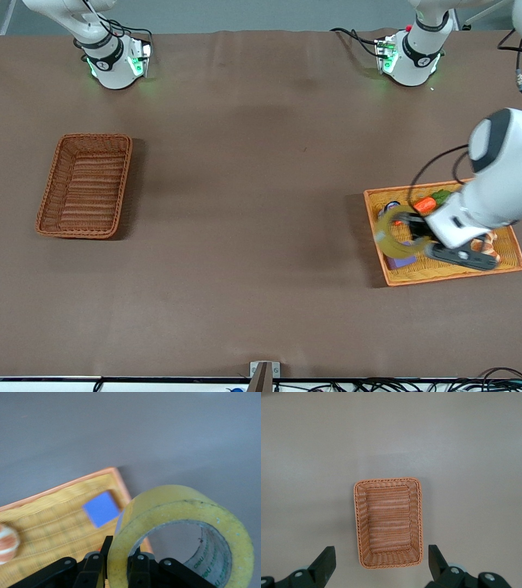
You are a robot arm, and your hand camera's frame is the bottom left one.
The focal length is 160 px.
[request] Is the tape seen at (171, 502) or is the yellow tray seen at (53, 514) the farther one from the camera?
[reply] That would be the yellow tray.
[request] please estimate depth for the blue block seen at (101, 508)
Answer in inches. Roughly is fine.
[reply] The camera is 14 inches from the blue block seen at (101, 508).
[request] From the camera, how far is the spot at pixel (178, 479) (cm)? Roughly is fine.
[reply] About 42 centimetres from the camera.
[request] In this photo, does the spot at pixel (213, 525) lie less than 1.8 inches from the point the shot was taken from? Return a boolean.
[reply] False
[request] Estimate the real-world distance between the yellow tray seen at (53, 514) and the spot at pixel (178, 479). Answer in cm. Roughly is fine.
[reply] I get 34 centimetres.
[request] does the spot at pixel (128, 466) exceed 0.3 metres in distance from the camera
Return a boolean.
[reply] True
